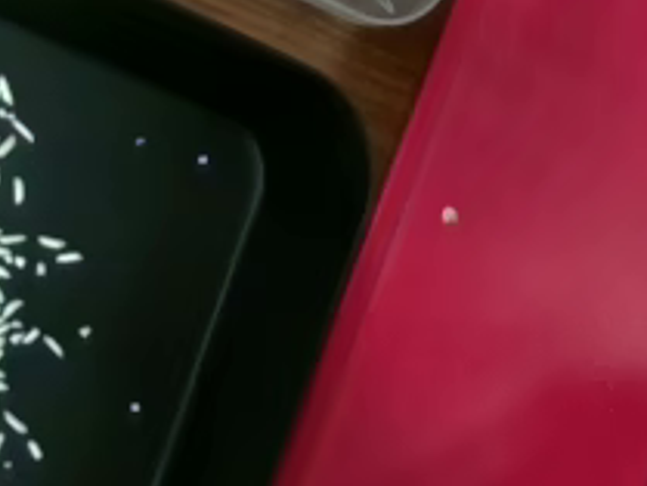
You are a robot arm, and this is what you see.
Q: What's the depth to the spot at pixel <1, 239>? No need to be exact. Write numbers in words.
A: Twenty-three centimetres
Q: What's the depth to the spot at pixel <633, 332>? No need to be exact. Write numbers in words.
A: Thirty-two centimetres
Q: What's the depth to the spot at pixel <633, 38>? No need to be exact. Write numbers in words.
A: Thirty-one centimetres
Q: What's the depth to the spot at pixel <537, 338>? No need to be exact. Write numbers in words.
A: Thirty centimetres
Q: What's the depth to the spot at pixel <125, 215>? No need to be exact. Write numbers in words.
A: Twenty-four centimetres
